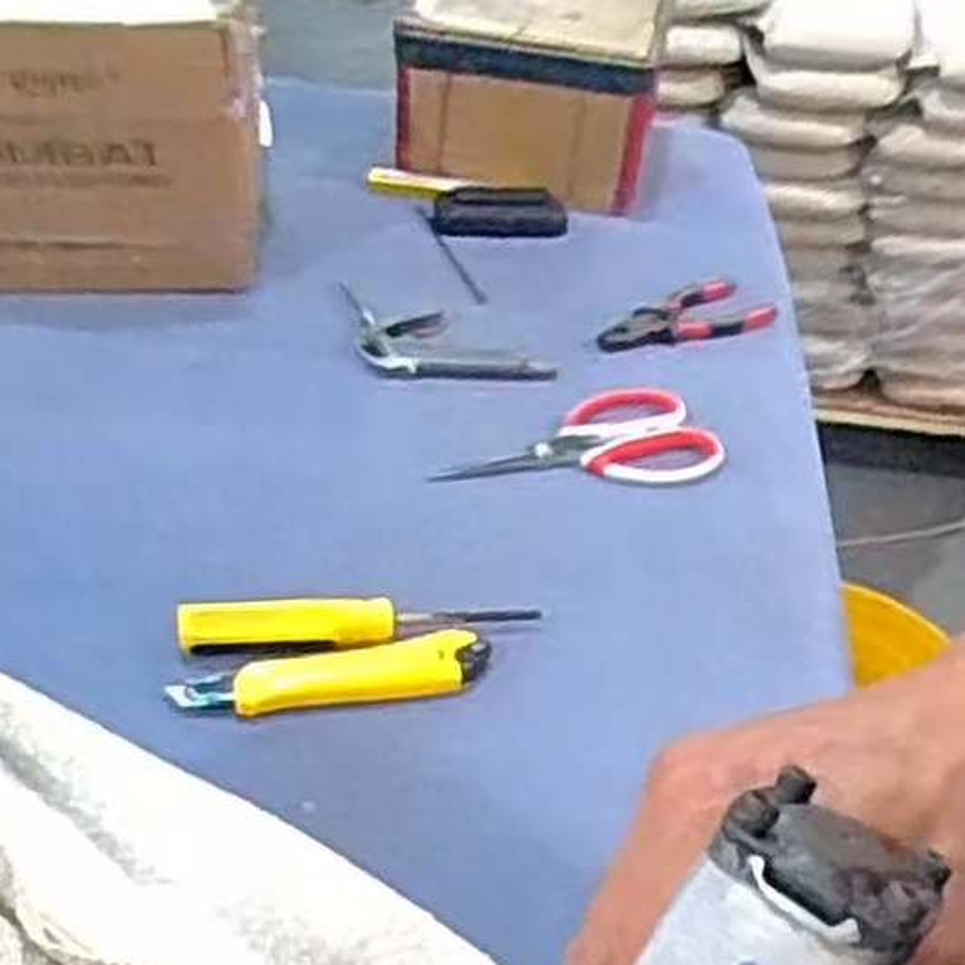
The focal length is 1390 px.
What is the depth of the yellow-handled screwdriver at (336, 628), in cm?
74.8
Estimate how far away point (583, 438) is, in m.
0.904
